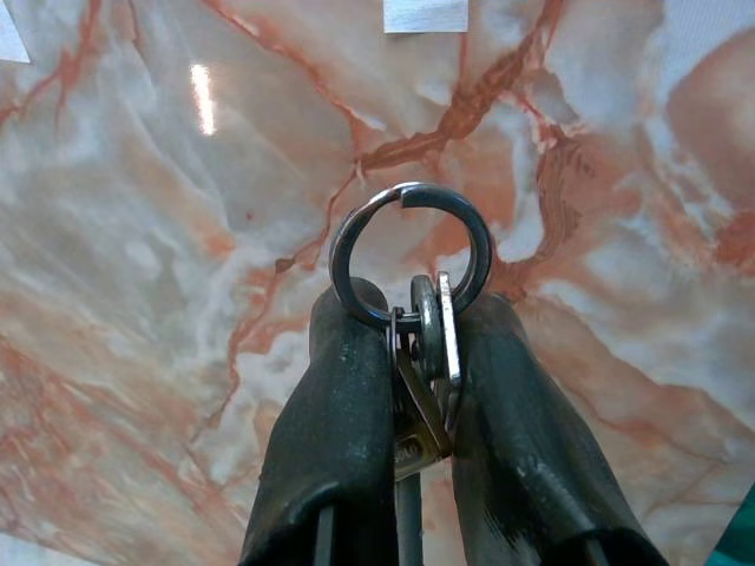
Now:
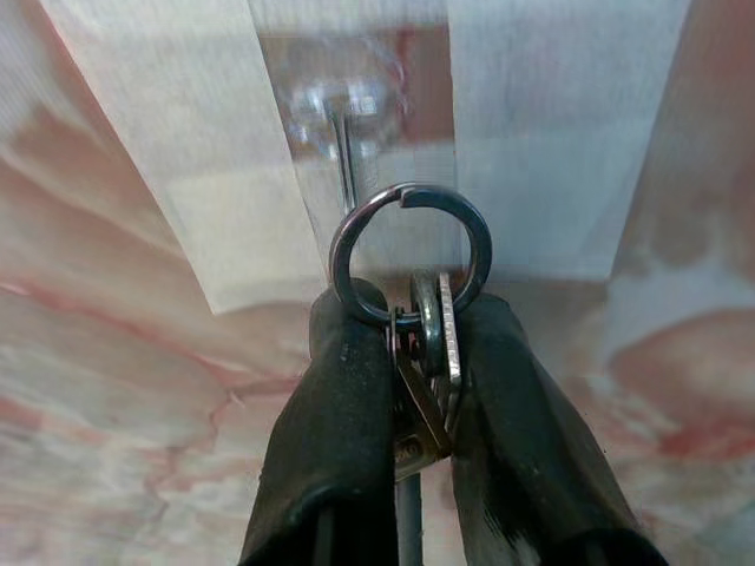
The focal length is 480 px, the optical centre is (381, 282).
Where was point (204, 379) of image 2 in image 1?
[351, 139]
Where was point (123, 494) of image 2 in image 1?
[208, 362]
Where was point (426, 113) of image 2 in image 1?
out of view
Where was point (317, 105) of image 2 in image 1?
out of view
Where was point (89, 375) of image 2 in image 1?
[267, 137]
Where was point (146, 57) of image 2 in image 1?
out of view
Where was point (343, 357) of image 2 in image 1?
on the gripper
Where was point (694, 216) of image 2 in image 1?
out of view
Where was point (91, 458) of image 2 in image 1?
[210, 283]
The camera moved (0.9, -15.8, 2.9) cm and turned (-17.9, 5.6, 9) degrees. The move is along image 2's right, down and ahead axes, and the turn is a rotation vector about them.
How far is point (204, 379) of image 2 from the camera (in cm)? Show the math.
Match in image 1: (351, 139)
Lens distortion: small
Corrected for the turn = (351, 139) rotated by (17.9, -5.6, -9) degrees = (255, -39)
Parallax in y = -39 - 379 = -418 px
Pixels from centre = -39 - 282 = -321 px
Depth = (focal length * move down - pixels from centre * move ahead) / parallax = (480 * (-15.8) - (-321) * 2.9) / (-418) = (-7584 - (-930.9)) / (-418) = -6653.1 / (-418) = 15.9 cm
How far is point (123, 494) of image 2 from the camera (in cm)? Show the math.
Match in image 1: (208, 362)
Lens distortion: small
Corrected for the turn = (208, 362) rotated by (17.9, -5.6, -9) degrees = (159, 242)
Parallax in y = 242 - 494 = -252 px
Pixels from centre = 242 - 282 = -40 px
Depth = (focal length * move down - pixels from centre * move ahead) / parallax = (480 * (-15.8) - (-40) * 2.9) / (-252) = (-7584 - (-116)) / (-252) = -7468 / (-252) = 29.6 cm
